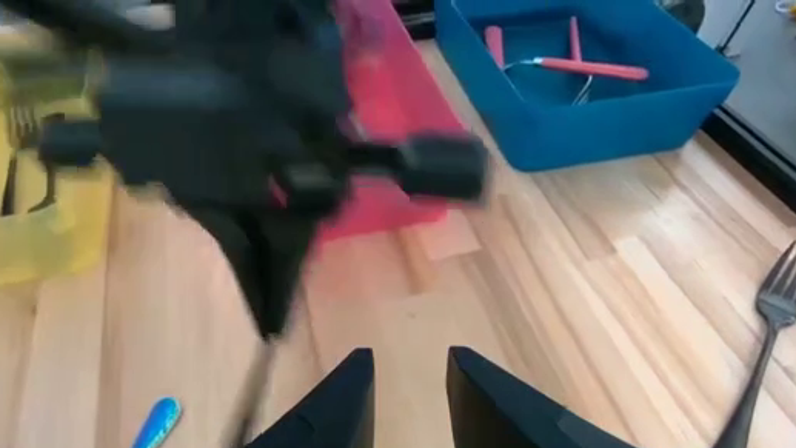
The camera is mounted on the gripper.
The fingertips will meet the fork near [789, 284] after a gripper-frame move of 28 centimetres to the right, 7 centimetres down and 23 centimetres forward.
